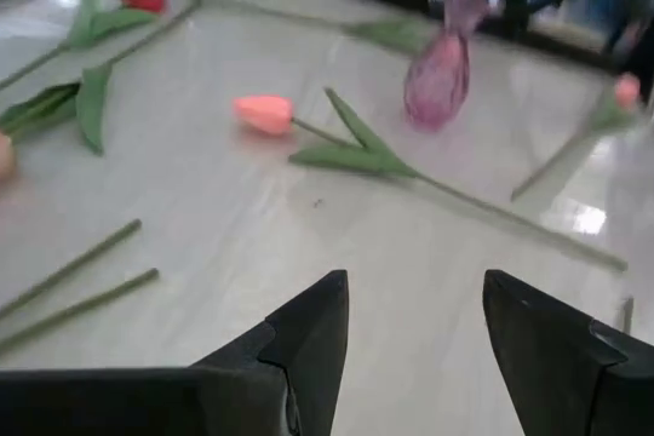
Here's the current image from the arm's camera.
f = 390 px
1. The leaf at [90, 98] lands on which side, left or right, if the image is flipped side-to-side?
Right
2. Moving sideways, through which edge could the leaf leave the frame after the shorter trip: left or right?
Left
